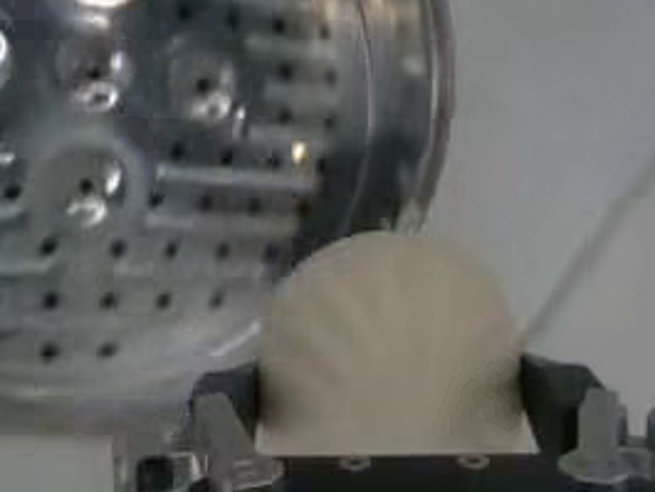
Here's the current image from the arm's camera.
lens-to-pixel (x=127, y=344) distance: 37.0 cm
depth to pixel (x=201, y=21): 38.8 cm
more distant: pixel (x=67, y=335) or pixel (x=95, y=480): Pixel (x=95, y=480)
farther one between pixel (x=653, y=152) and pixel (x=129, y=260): Pixel (x=653, y=152)
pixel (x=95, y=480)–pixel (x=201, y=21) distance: 28.5 cm
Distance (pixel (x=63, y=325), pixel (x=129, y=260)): 4.0 cm
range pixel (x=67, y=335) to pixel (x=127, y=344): 2.6 cm
